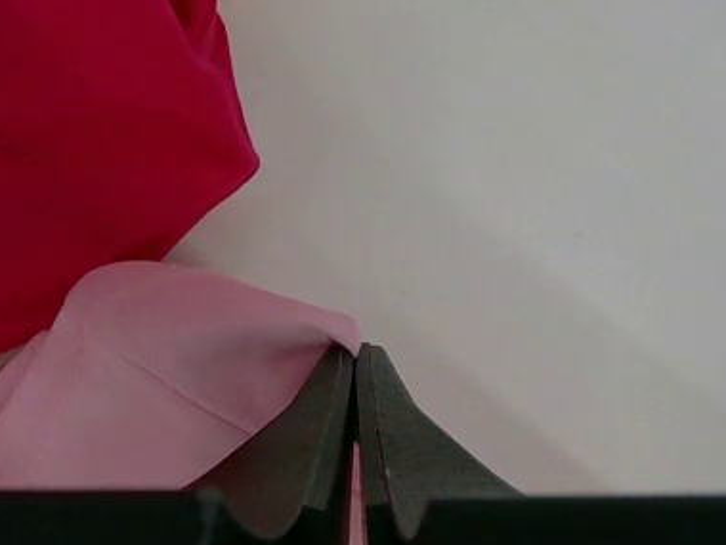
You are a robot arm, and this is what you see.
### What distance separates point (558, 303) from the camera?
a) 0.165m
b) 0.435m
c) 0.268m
c

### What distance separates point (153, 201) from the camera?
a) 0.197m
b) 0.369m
a

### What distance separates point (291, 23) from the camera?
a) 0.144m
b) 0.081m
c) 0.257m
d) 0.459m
c

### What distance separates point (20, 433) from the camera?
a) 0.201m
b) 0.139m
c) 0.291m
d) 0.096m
a

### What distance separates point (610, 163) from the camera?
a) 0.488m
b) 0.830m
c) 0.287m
c

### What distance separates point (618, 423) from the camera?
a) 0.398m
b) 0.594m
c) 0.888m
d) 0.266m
d

